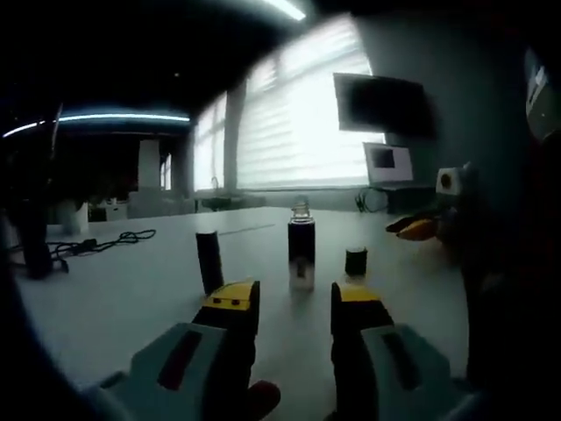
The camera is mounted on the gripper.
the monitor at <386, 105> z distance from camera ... 843mm
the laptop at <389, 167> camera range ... 935mm
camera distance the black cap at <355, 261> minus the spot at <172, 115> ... -3114mm
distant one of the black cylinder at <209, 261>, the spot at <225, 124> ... the spot at <225, 124>
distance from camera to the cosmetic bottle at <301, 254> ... 206mm
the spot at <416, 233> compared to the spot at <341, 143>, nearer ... the spot at <416, 233>
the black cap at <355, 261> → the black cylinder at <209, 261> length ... 199mm
